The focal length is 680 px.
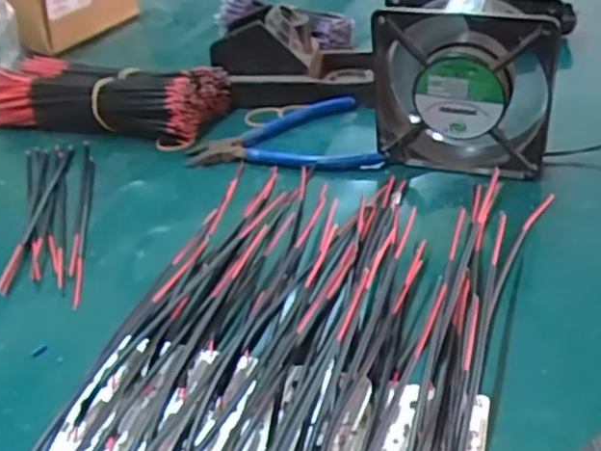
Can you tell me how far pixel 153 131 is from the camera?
57.2 cm

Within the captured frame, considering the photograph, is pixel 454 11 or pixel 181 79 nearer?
pixel 454 11

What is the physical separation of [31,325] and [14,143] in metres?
0.271

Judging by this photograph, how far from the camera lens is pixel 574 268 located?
40.0cm

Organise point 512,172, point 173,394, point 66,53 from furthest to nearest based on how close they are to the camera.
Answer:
point 66,53
point 512,172
point 173,394

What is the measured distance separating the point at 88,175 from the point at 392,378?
0.317 meters

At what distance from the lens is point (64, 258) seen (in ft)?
1.465

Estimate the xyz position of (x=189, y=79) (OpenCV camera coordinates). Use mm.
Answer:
(-92, -121, 573)

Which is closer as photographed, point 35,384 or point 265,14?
point 35,384

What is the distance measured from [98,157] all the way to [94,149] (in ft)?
0.051

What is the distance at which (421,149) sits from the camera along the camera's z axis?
0.507 metres

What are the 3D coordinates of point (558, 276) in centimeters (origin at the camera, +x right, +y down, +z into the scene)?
(15.2, 3.0, 39.7)

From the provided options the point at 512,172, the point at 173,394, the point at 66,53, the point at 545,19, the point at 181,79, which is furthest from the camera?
the point at 66,53

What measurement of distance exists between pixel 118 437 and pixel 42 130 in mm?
375

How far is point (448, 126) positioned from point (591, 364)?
203 mm

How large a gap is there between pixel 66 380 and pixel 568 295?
0.909 ft

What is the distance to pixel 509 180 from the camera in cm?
48.5

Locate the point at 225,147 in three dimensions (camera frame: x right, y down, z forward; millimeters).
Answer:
(-58, -61, 542)

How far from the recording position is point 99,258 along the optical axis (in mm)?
446

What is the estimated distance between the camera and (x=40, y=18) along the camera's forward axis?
74.5 cm

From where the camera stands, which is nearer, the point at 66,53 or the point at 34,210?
the point at 34,210

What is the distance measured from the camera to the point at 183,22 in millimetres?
817

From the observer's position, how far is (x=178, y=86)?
0.560 m
